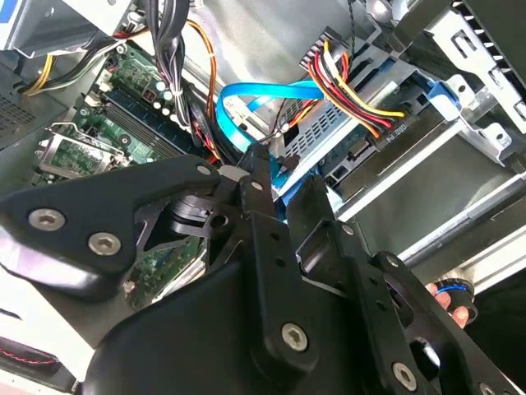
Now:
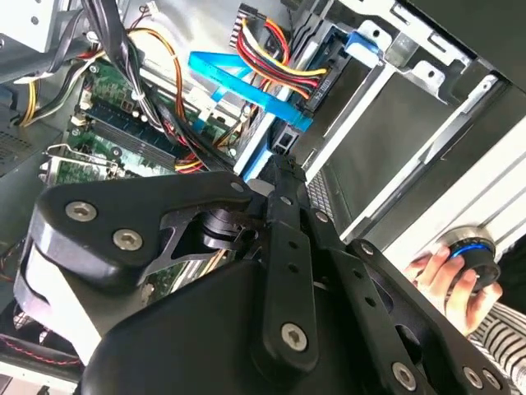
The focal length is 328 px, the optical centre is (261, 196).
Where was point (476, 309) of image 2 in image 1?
hidden
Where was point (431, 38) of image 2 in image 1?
[516, 105]
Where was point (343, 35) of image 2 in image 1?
[423, 81]
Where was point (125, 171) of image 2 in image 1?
[129, 161]
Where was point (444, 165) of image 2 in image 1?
[491, 225]
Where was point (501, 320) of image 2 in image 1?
hidden
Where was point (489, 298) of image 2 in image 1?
hidden
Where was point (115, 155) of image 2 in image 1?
[123, 143]
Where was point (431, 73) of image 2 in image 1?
[500, 136]
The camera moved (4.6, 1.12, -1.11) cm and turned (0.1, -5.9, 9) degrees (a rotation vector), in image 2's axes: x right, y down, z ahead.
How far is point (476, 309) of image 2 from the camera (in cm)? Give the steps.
Same point in image 1: hidden, so can't triangulate
Depth: about 42.1 cm
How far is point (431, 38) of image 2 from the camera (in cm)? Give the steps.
Same point in image 1: (516, 105)
Lens distortion: small
With the camera's turn undone = (516, 105) rotated by (-0.1, 5.9, -9) degrees = (555, 52)
Shift in x = 555 - 431 = 124 px
Pixels from centre = 555 - 261 = 294 px
Depth = (focal length * move right - pixels from centre * move ahead) / shift = (328 * 4.6 - 294 * (-1.11)) / 124 = (1508.8 - (-326.34)) / 124 = 1835.14 / 124 = 14.8 cm
